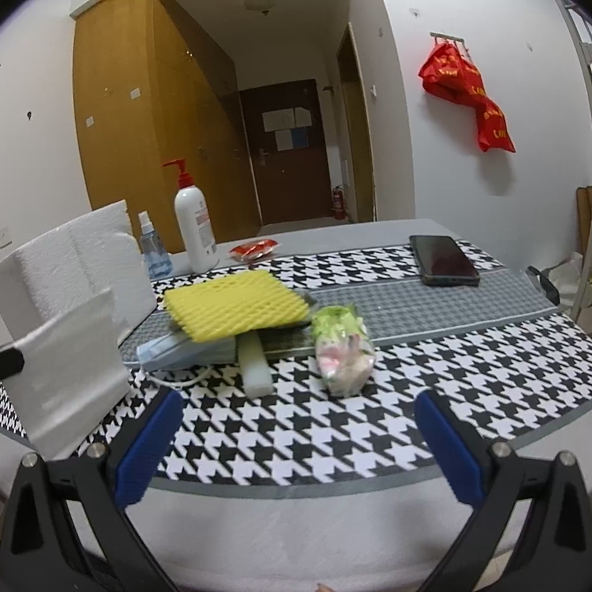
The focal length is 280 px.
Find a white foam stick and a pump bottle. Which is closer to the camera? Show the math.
White foam stick: pixel (255, 369), depth: about 21.5 cm
Pump bottle: pixel (193, 228), depth: about 41.6 cm
Compare the depths: 21.5 < 41.6
Closer to the camera: white foam stick
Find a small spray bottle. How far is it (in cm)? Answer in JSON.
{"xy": [152, 253], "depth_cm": 46.8}
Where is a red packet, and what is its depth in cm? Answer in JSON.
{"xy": [254, 248], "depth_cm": 44.7}
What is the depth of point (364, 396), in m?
0.19
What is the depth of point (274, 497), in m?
0.13
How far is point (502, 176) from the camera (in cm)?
108.2
